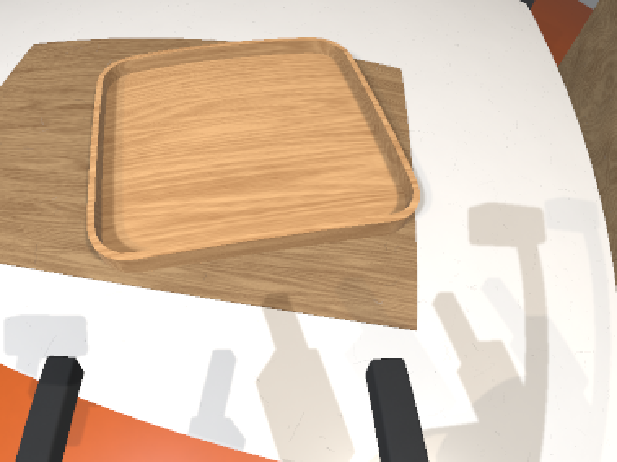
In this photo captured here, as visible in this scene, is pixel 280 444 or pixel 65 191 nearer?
pixel 280 444

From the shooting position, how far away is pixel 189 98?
0.34 m

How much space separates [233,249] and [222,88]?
0.17 metres

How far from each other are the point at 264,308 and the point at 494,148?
27.5 cm

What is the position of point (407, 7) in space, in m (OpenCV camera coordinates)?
(0.143, -0.311, 0.496)

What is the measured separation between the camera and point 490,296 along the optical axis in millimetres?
284

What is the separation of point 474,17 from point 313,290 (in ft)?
1.69

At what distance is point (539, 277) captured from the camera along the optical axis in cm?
30.1

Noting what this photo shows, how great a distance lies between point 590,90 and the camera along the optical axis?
1.965ft

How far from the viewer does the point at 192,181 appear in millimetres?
291

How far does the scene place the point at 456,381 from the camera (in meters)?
0.25

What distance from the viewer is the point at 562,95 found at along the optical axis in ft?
1.51

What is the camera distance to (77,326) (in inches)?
8.95

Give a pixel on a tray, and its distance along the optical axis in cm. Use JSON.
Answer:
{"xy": [240, 155], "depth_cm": 30.9}

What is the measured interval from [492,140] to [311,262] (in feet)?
0.78

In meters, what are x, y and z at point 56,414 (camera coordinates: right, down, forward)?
(-0.069, 0.049, 0.088)
